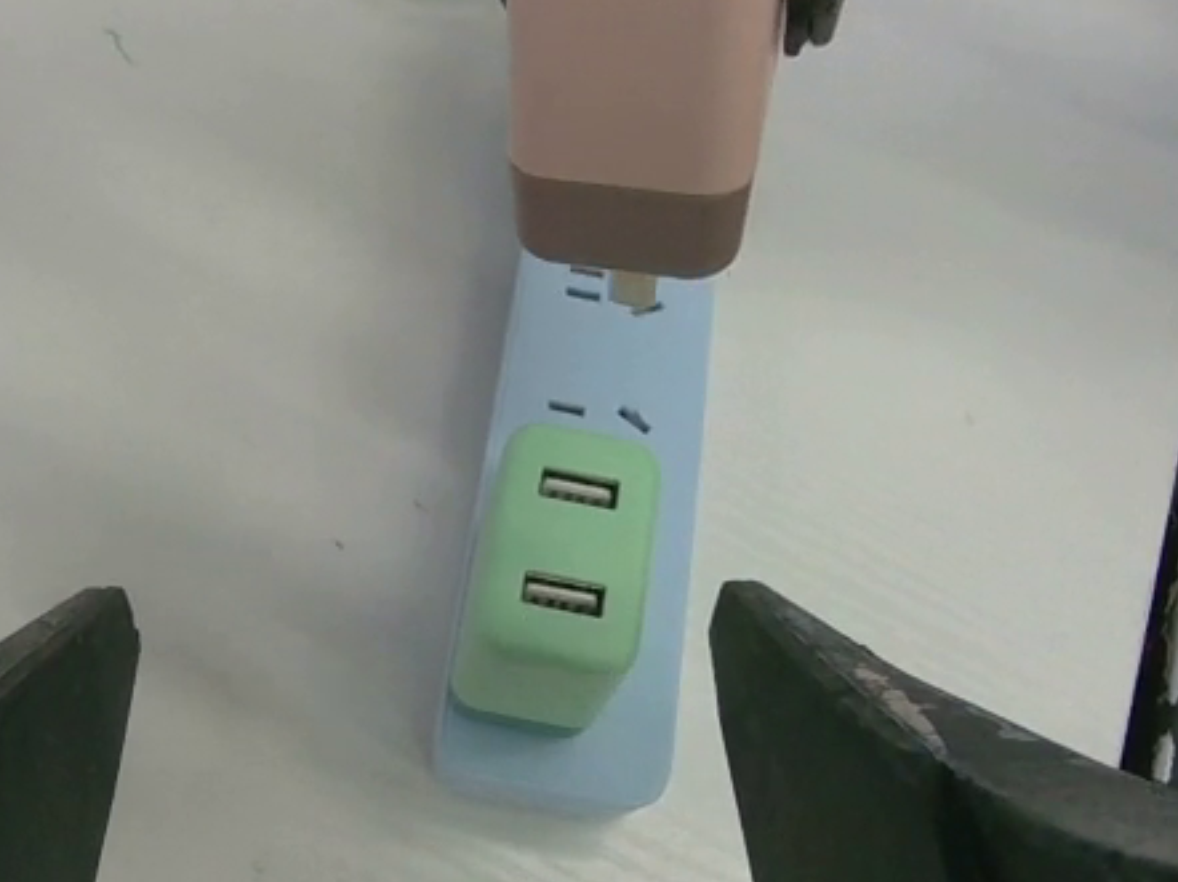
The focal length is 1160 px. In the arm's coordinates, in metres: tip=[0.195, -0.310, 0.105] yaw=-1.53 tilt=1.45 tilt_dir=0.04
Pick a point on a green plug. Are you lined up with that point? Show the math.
Green plug: at (561, 576)
Spot straight below the gripper: (403, 814)
Offset right in the image ≈ 0.022 m
Offset up in the image ≈ 0.015 m
Image right, in the arm's axes = (cos(yaw), sin(yaw)) = (cos(-1.53), sin(-1.53)) = (0.041, -0.999)
Image up, in the arm's axes = (-sin(yaw), cos(yaw)) = (0.999, 0.041)
Move = offset right × image right + offset up × image up = 0.022 × (0.041, -0.999) + 0.015 × (0.999, 0.041) = (0.016, -0.021) m
Target = tip + move = (0.195, -0.310) + (0.016, -0.021) = (0.211, -0.331) m
Distance to move = √(0.016² + (-0.021)²) = 0.026 m
Lined up (within 0.02 m)? 0.026 ≥ 0.02, so no
